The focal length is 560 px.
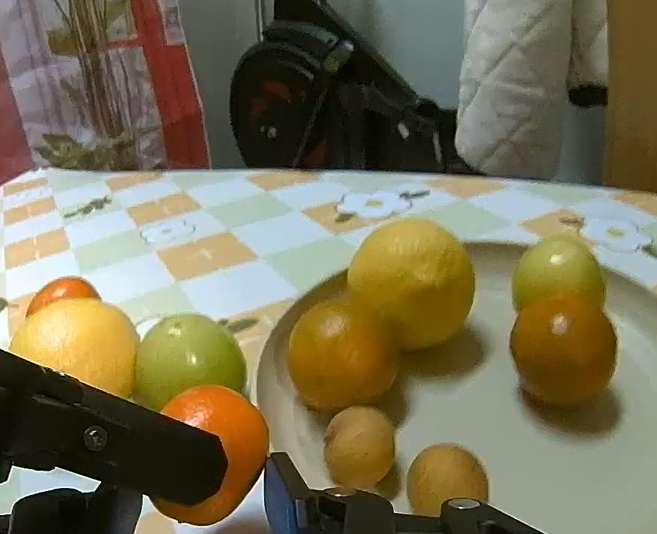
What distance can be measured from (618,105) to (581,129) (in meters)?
0.513

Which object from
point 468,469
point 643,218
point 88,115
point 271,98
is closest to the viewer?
point 468,469

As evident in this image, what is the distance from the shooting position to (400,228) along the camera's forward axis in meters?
0.240

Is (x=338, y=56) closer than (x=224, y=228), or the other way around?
(x=224, y=228)

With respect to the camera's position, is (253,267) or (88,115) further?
(88,115)

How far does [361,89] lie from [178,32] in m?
0.408

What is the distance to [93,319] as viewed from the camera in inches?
8.51

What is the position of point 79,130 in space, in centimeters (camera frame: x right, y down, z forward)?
(-46.5, -27.5, 99.1)

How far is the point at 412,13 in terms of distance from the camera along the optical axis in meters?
1.316

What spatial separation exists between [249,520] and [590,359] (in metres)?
0.136

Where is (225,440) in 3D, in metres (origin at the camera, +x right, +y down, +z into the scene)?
(-0.026, 0.044, 0.138)

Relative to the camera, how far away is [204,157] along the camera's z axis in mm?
1207

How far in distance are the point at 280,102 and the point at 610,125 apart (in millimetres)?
902

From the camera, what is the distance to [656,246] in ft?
1.110

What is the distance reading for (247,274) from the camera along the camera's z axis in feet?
1.107

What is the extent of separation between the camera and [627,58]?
0.508m

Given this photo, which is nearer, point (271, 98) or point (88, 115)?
point (88, 115)

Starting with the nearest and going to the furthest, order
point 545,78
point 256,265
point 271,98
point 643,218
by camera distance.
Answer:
point 256,265 < point 643,218 < point 545,78 < point 271,98

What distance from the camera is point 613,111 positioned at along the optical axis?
551 millimetres

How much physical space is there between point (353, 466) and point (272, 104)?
126.6 cm

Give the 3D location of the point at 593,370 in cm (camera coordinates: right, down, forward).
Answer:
(9.9, 3.4, 18.9)

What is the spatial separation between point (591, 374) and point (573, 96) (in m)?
0.690

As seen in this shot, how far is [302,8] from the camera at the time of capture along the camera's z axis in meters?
1.179
